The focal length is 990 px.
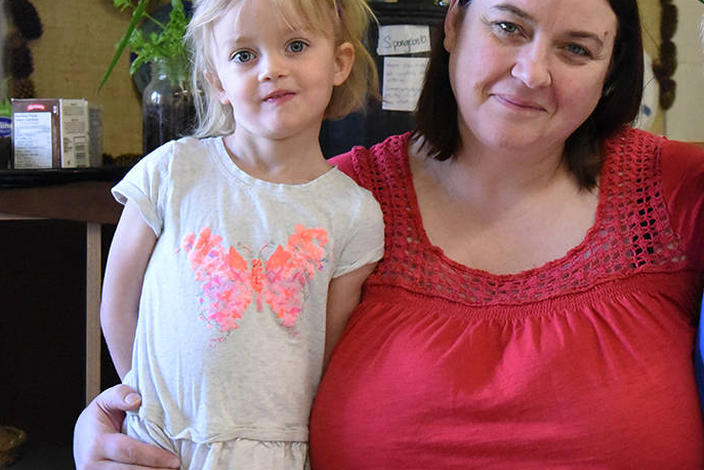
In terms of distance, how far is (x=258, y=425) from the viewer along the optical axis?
1.18 meters

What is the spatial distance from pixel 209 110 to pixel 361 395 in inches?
16.1

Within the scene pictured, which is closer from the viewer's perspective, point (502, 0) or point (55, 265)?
point (502, 0)

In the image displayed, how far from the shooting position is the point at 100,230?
1.59 meters

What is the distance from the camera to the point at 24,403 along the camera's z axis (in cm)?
204

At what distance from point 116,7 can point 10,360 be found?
78cm

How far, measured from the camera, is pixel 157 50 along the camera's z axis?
1.68 meters

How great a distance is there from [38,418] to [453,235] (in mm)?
1124

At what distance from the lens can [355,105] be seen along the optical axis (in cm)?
128

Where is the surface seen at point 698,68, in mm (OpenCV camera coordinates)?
(1116, -535, 3123)

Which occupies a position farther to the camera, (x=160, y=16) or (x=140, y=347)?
(x=160, y=16)

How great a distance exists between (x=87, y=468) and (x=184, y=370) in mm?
175

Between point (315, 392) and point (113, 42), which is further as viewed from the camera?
point (113, 42)

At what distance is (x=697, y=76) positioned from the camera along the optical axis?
3.11 m

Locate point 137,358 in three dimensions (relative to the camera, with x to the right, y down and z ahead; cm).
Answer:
(-26, 15, 122)

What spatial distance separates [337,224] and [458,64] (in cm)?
27

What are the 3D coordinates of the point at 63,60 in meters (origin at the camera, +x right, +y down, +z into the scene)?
(-0.62, -0.38, 2.13)

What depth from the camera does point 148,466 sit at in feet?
3.84

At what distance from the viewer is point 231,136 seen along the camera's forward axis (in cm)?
126

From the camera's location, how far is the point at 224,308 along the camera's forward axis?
116 centimetres

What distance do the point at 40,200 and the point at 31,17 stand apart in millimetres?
718
